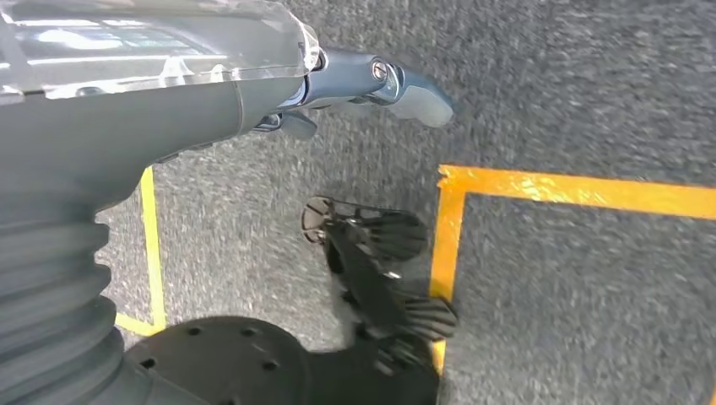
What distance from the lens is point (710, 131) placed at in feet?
0.882

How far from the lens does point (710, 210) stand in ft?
0.909

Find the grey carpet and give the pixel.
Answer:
(574, 100)

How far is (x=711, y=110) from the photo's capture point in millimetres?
266
